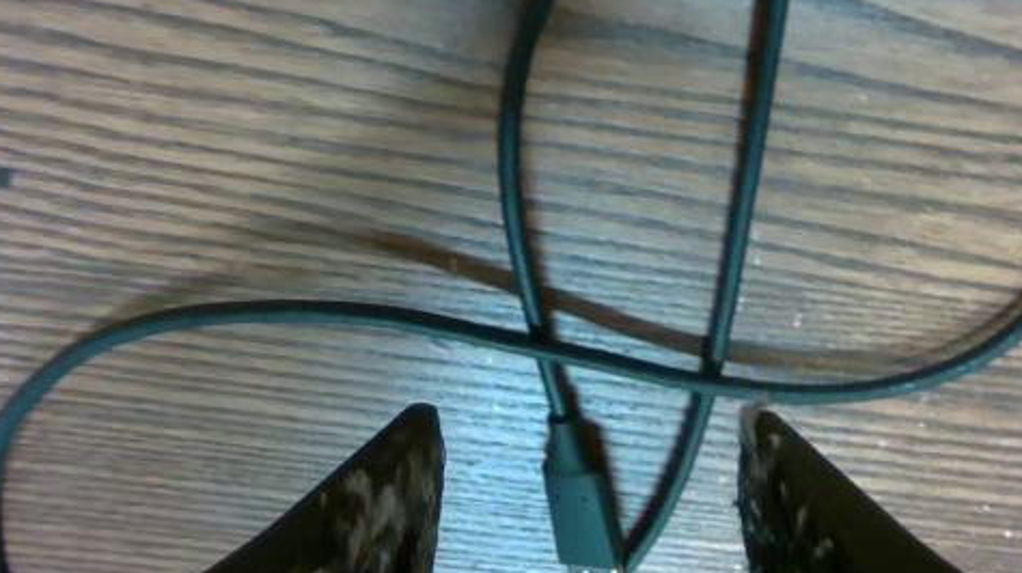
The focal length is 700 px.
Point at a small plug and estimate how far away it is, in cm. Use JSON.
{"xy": [587, 535], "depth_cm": 15.1}
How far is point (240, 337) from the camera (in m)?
0.145
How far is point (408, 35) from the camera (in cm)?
12.6
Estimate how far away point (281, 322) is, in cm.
14.2
